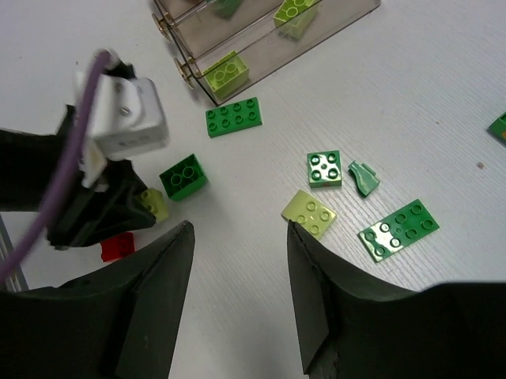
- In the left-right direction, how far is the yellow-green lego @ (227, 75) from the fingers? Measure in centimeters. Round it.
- I'd say 2 centimeters to the left.
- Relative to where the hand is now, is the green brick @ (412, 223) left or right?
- right
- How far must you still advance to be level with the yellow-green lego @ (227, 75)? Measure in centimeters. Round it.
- That'd be 23 centimeters.
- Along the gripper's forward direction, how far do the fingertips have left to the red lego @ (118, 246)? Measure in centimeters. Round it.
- The red lego @ (118, 246): 8 centimeters.
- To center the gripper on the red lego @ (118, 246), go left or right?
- The red lego @ (118, 246)? left.
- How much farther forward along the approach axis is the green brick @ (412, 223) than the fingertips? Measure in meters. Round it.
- Around 0.08 meters to go.
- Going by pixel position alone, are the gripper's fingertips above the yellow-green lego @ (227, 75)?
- No.
